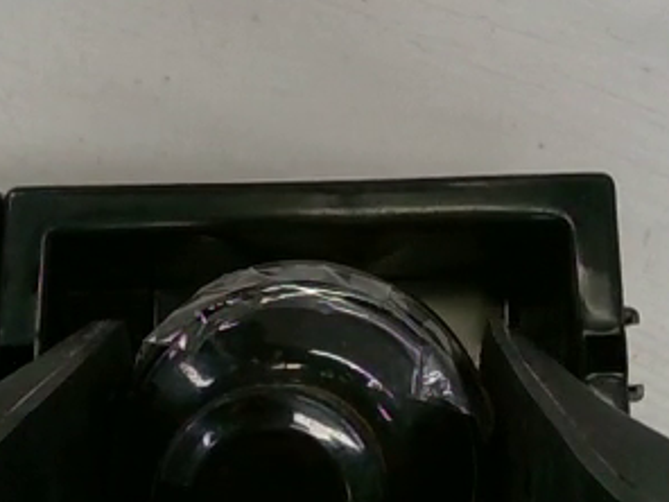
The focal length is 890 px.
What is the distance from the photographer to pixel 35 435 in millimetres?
102

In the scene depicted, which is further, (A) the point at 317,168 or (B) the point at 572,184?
(A) the point at 317,168

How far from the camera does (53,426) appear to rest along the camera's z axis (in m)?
0.109

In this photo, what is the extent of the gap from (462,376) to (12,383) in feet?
0.208

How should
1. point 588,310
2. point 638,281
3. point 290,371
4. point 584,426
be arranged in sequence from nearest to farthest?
point 584,426 < point 290,371 < point 588,310 < point 638,281

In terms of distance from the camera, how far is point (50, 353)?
128mm

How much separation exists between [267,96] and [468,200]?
4.15 inches

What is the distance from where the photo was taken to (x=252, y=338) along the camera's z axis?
0.127 metres

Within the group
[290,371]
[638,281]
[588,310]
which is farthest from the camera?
[638,281]

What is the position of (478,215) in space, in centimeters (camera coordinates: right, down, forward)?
(2.7, -0.7, 16.8)

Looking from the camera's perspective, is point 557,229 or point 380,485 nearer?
point 380,485

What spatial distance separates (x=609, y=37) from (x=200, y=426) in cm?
18.6

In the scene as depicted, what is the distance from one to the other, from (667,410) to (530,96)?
9.5cm

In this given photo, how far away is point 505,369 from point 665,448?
1.39 inches

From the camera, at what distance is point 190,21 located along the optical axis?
0.860ft

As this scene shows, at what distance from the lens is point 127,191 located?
17.3 centimetres

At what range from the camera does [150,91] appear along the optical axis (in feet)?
0.851

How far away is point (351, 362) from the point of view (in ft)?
0.408

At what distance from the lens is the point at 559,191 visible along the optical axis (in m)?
0.168

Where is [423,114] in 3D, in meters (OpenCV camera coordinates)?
(0.026, -0.039, 0.253)

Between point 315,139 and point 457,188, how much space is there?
92 millimetres

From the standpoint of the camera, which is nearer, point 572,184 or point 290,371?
point 290,371

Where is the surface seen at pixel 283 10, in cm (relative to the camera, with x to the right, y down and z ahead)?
(-1.5, -7.1, 26.1)
